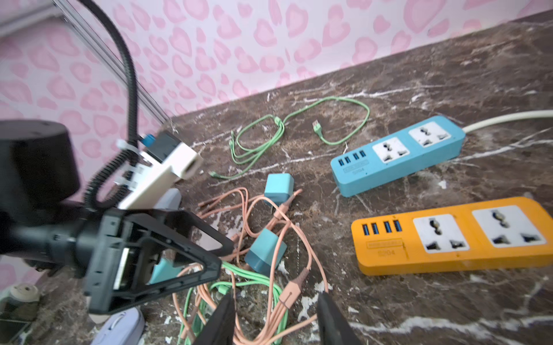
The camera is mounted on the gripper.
Input: tool tip to the orange power strip located at (496, 234), distance please
Answer in a sentence.
Output: Distance from the claw tips to the orange power strip located at (496, 234) is estimated at 21.1 centimeters.
Input: Relative to the claw's center line in the wrist camera, how far up or down is the blue power strip located at (429, 143)? Answer in a sentence.
Output: Measured in the wrist cam image, the blue power strip located at (429, 143)'s vertical distance from the end effector's aim line is 1.0 centimeters up.
Input: Lateral offset direction of the blue power strip located at (429, 143) relative to the TCP: left or right? Answer in a sentence.
Output: Aligning the TCP with the blue power strip located at (429, 143) requires a shift to the right.
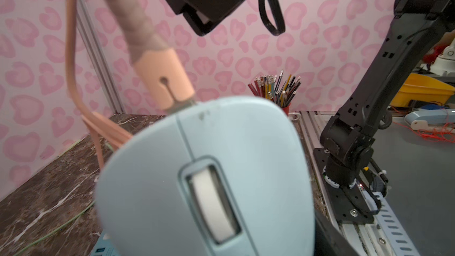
Input: tool tip to the mouse located at (188, 208), distance please
Answer in a sentence.
Output: Distance from the claw tips to the mouse located at (188, 208) is estimated at 5.4 centimeters.
